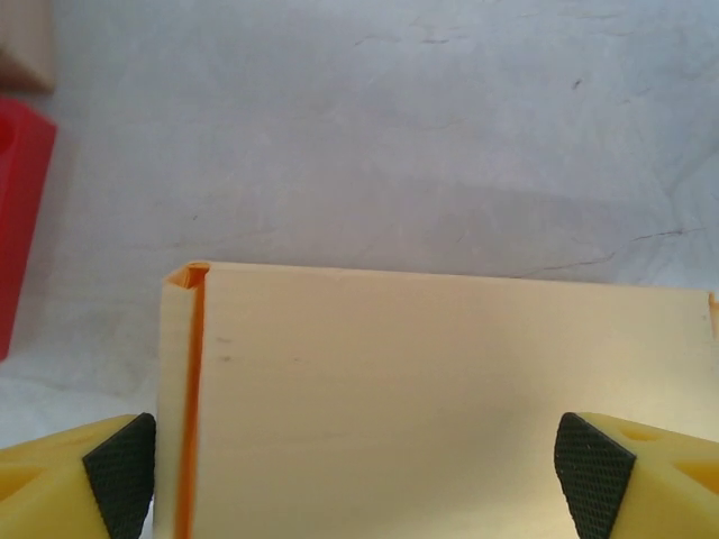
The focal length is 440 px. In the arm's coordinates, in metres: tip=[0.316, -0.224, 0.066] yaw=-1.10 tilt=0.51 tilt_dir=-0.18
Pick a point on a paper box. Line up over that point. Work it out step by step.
Paper box: at (340, 403)
Going straight down, the gripper lands at: (356, 437)
Offset right in the picture ≈ -0.004 m
Offset up in the picture ≈ 0.009 m
Picture right, in the arm's axes = (cos(yaw), sin(yaw)) = (cos(-1.10), sin(-1.10)) = (0.454, -0.891)
Picture up, in the arm's axes = (-sin(yaw), cos(yaw)) = (0.891, 0.454)
Move = offset right × picture right + offset up × picture up = -0.004 × (0.454, -0.891) + 0.009 × (0.891, 0.454) = (0.006, 0.008) m
Goal = tip + move = (0.316, -0.224) + (0.006, 0.008) = (0.322, -0.216) m
Length of the move = √(0.006² + 0.008²) = 0.010 m
Already lined up (within 0.02 m)? 0.010 < 0.02, so yes
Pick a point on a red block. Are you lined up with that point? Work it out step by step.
Red block: at (26, 131)
Going straight down, the gripper lands at: (356, 437)
Offset right in the picture ≈ -0.067 m
Offset up in the picture ≈ 0.067 m
Picture right, in the arm's axes = (cos(yaw), sin(yaw)) = (cos(-1.10), sin(-1.10)) = (0.454, -0.891)
Picture up, in the arm's axes = (-sin(yaw), cos(yaw)) = (0.891, 0.454)
Move = offset right × picture right + offset up × picture up = -0.067 × (0.454, -0.891) + 0.067 × (0.891, 0.454) = (0.029, 0.090) m
Goal = tip + move = (0.316, -0.224) + (0.029, 0.090) = (0.345, -0.134) m
Length of the move = √(0.029² + 0.090²) = 0.095 m
Lined up (within 0.02 m)? 0.095 ≥ 0.02, so no
